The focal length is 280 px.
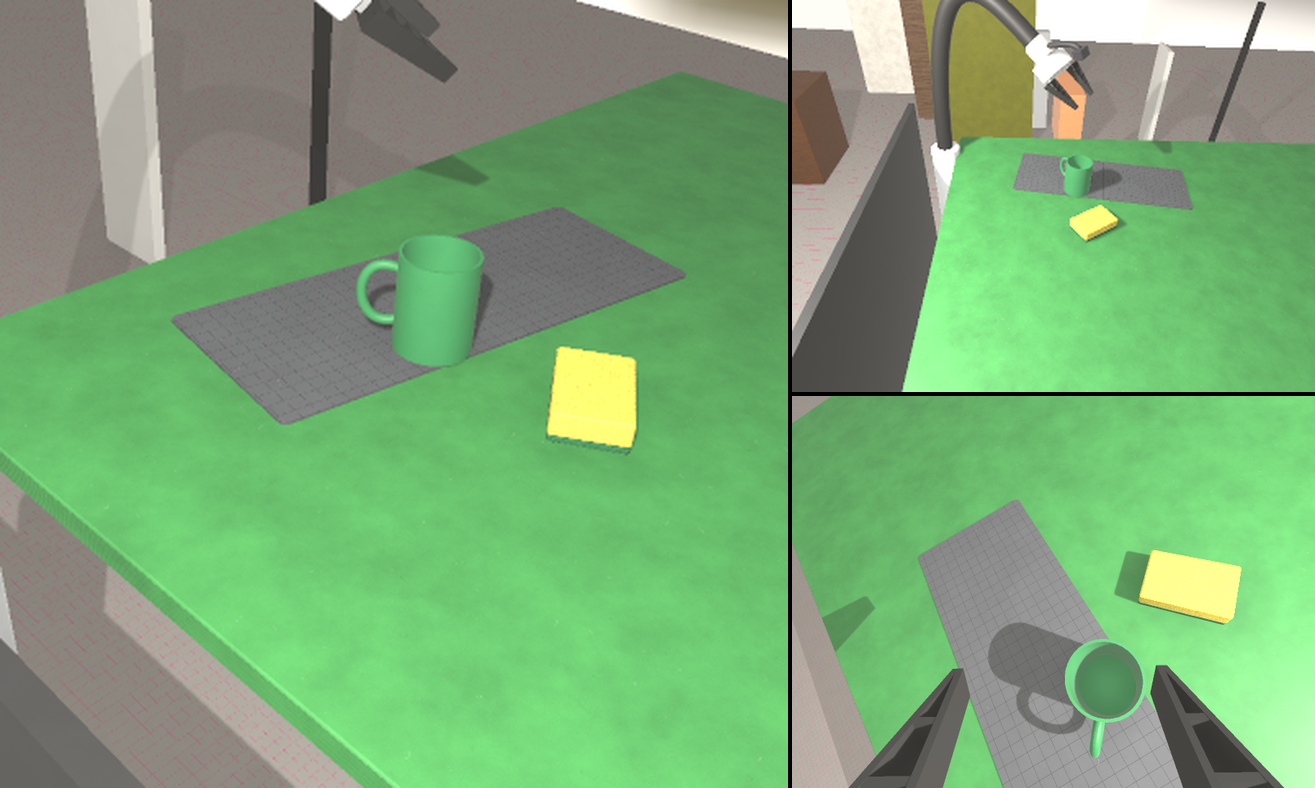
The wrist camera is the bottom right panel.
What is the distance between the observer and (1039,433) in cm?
55.7

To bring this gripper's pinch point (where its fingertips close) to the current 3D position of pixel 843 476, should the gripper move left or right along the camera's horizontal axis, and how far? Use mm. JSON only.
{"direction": "left", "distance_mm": 469}

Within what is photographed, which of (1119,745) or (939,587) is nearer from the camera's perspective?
(1119,745)

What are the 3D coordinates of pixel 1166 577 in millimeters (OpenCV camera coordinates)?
(147, -19, 369)

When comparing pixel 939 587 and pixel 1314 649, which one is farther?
pixel 939 587

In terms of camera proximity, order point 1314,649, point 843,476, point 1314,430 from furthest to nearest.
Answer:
point 843,476 → point 1314,430 → point 1314,649

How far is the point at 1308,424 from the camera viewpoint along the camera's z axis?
44.4cm

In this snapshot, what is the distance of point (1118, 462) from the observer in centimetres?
49.1

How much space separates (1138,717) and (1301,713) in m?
0.176

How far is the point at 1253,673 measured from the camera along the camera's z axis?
1.104 ft

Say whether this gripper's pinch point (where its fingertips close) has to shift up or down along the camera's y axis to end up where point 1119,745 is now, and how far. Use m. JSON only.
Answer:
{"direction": "down", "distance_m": 0.147}

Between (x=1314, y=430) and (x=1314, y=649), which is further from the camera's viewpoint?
(x=1314, y=430)

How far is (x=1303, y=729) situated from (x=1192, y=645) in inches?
5.32

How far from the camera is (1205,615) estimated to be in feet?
1.162

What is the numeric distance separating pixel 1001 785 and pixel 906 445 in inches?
26.70

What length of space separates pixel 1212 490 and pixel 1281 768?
14.54 inches

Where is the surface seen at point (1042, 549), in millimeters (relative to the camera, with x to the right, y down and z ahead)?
(-18, -67, 454)

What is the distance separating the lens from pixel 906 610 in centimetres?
46.8

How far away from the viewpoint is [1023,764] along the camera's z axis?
13.67 inches

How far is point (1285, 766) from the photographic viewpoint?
0.300m

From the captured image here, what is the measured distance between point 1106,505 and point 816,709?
1.728 metres

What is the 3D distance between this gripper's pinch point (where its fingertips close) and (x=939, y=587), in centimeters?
40.7

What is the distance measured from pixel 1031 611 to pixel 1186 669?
0.721ft

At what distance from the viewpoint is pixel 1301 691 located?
321 millimetres

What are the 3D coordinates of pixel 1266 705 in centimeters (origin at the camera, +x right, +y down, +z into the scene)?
(24.2, 12.9, 32.3)

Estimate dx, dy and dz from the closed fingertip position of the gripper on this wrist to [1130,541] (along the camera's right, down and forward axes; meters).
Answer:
(0.114, -0.111, 0.322)

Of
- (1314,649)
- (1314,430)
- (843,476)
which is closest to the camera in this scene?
(1314,649)
